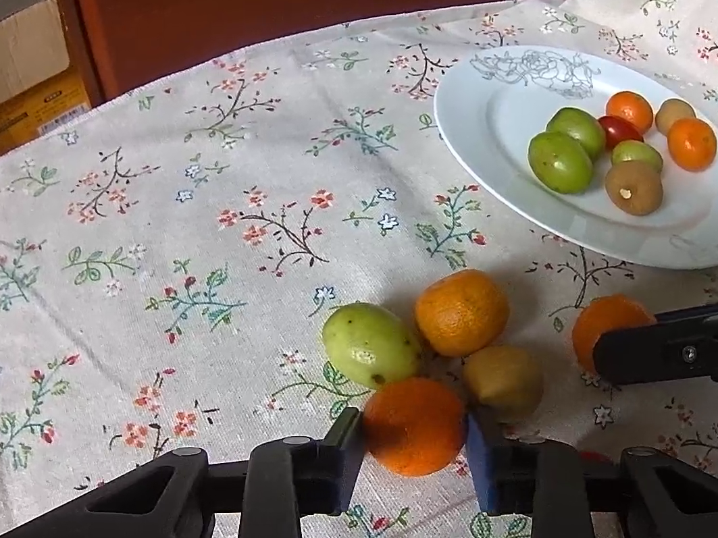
Could you tell me the width of the kiwi seen at (x=501, y=379) (millimeters)? A rough figure will do.
Answer: 24mm
Work out how far the bench seen at (x=161, y=235) is from the camera's viewpoint. (in millimeters) A rough figure will do.
Answer: 212mm
Give me the direct distance from the green fruit seen at (x=369, y=343) to the bench seen at (x=161, y=235). (in millimeters) A rough figure will do.
Answer: 122mm
